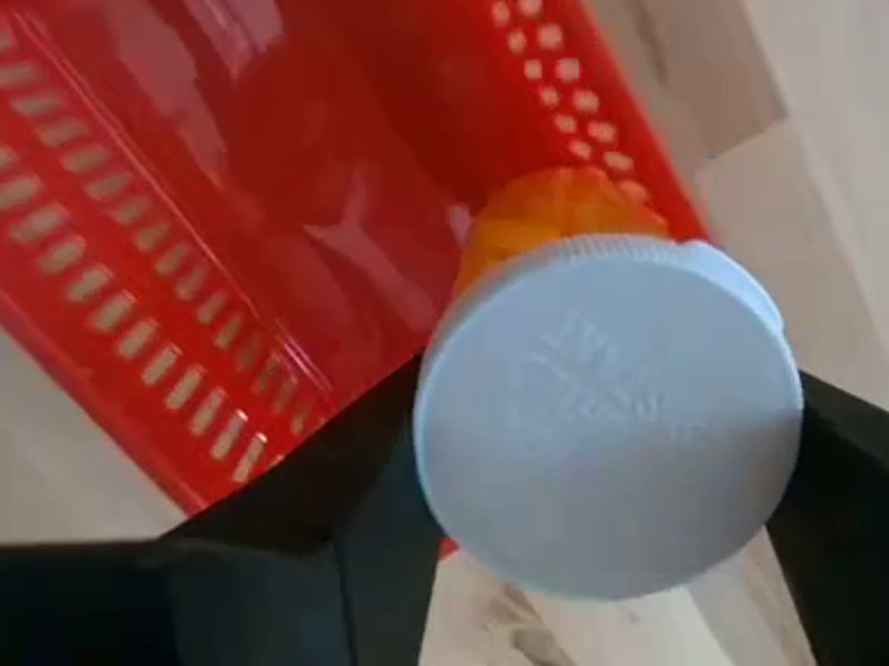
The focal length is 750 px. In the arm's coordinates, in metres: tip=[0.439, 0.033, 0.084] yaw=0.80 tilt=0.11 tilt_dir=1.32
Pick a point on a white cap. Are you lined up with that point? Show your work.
White cap: at (612, 400)
Going straight down, the gripper lands at: (606, 380)
Gap right in the picture ≈ -0.005 m
Gap up in the picture ≈ 0.011 m (measured in the arm's xy plane; from this camera angle, the point appears below the landing spot)
Picture right, in the arm's axes = (cos(yaw), sin(yaw)) = (cos(0.80), sin(0.80)) = (0.697, 0.717)
Picture up, in the arm's axes = (-sin(yaw), cos(yaw)) = (-0.717, 0.697)
Move = gap right × picture right + gap up × picture up = -0.005 × (0.697, 0.717) + 0.011 × (-0.717, 0.697) = (-0.011, 0.004) m
Goal = tip + move = (0.439, 0.033) + (-0.011, 0.004) = (0.428, 0.037) m
Length of the move = √((-0.011)² + 0.004²) = 0.012 m
Lined up (within 0.02 m)? 0.012 < 0.02, so yes
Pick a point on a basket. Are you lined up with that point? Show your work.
Basket: at (189, 60)
Going straight down, the gripper lands at: (606, 380)
Gap right in the picture ≈ -0.081 m
Gap up in the picture ≈ 0.042 m
Picture right, in the arm's axes = (cos(yaw), sin(yaw)) = (cos(0.80), sin(0.80)) = (0.697, 0.717)
Picture up, in the arm's axes = (-sin(yaw), cos(yaw)) = (-0.717, 0.697)
Move = gap right × picture right + gap up × picture up = -0.081 × (0.697, 0.717) + 0.042 × (-0.717, 0.697) = (-0.087, -0.029) m
Goal = tip + move = (0.439, 0.033) + (-0.087, -0.029) = (0.352, 0.004) m
Length of the move = √((-0.087)² + (-0.029)²) = 0.092 m
Lined up (within 0.02 m)? 0.092 ≥ 0.02, so no
